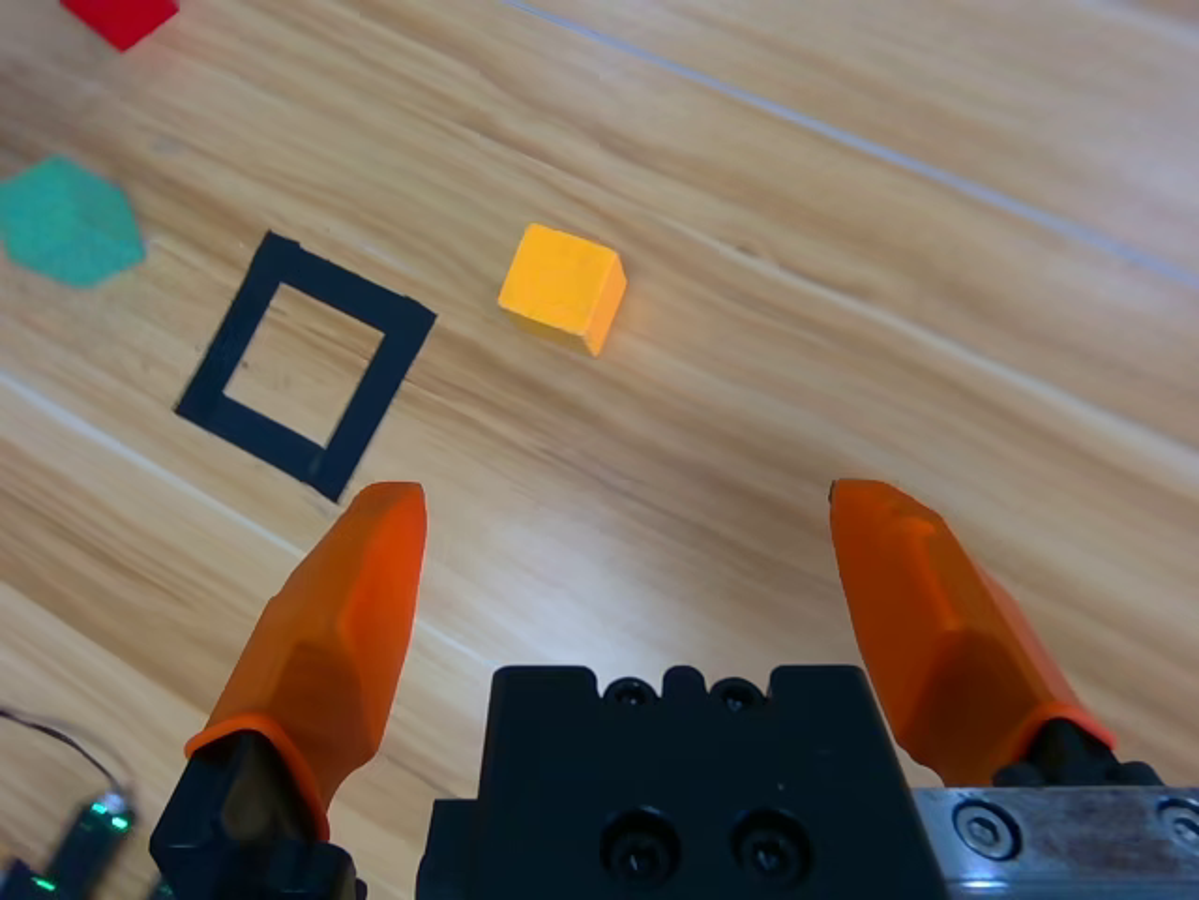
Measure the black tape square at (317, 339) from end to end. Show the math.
True span ≈ 10.1 cm
Edges: (255, 456), (352, 274)
Span in the image = √((352 − 255)² + (456 − 274)²) = 206 px
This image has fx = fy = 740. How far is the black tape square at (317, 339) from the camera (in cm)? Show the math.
Depth = focal length × true span / span in the image = 740 × 10.1 / 206 = 36.3 cm
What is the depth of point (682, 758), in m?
0.07
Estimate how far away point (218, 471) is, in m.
0.36
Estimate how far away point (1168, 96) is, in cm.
31.1
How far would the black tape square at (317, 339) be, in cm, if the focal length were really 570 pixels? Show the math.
Depth = focal length × true span / span in the image = 570 × 10.1 / 206 = 27.9 cm
